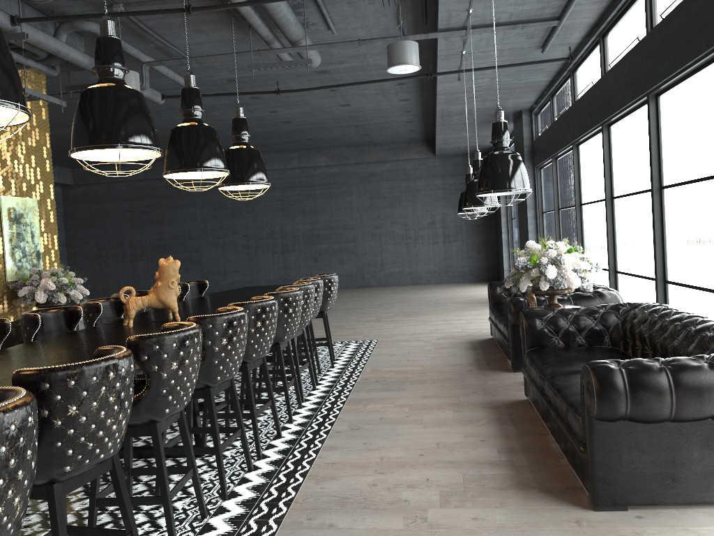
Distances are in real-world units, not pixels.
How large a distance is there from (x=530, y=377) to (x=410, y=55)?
361cm

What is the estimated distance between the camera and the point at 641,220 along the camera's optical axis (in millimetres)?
6339

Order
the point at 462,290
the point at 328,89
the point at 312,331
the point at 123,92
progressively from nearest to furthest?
1. the point at 123,92
2. the point at 312,331
3. the point at 328,89
4. the point at 462,290

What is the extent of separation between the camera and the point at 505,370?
6556 mm

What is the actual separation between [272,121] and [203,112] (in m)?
8.72

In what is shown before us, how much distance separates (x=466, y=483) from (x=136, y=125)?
3118 millimetres

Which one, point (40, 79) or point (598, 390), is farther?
point (40, 79)

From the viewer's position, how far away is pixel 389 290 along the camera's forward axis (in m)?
17.5

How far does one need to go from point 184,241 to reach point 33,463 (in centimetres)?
1853

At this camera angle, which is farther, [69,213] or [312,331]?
[69,213]

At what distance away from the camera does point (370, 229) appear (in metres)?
19.0

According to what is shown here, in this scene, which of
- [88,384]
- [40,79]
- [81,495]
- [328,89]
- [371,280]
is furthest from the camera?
[371,280]

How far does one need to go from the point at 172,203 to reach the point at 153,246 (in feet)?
5.00

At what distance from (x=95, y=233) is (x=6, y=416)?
65.5 ft

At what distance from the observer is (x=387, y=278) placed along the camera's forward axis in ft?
62.2

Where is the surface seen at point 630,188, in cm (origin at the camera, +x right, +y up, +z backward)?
(294, 78, -664)

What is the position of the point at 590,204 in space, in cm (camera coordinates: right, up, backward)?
(316, 77, -837)

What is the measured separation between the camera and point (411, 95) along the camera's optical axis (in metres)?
12.5

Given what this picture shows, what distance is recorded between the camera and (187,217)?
19.7 meters

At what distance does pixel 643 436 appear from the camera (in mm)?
3156

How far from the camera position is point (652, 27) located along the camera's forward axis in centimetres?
568

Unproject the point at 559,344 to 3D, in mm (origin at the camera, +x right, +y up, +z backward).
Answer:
(1702, -694, -5196)

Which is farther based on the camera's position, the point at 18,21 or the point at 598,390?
the point at 18,21
